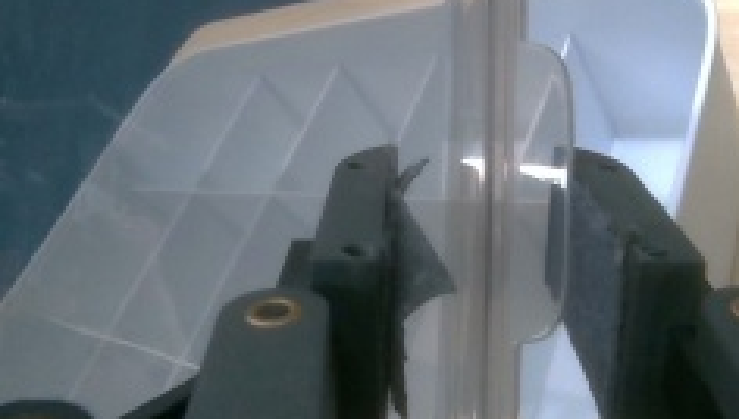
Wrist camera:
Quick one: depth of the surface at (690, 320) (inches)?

It's roughly 2.8 inches from the lens.

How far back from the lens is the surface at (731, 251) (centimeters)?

The depth is 22.2 centimeters.

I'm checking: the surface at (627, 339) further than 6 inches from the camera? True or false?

False

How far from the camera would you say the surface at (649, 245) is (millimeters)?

Depth: 73 millimeters.

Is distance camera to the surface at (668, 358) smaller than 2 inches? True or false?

False

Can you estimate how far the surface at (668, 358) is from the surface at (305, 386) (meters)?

Approximately 0.039 meters.

